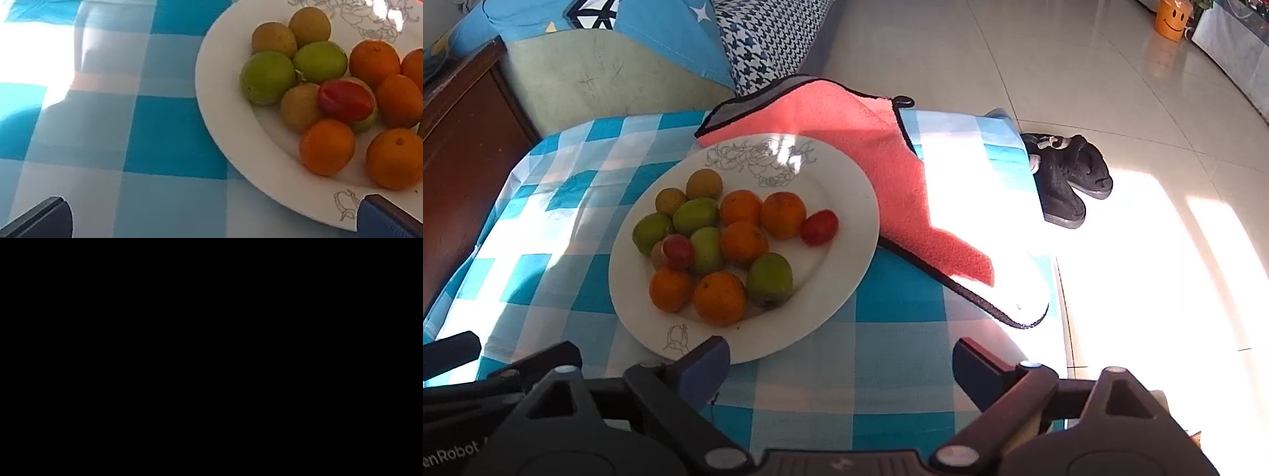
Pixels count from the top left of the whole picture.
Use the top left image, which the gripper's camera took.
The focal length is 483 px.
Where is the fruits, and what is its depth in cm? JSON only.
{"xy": [351, 92], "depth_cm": 24.2}
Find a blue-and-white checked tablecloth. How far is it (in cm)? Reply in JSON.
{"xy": [61, 92], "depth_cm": 28.9}
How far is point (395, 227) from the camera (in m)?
0.11
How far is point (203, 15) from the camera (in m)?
0.35
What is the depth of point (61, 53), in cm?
31.2
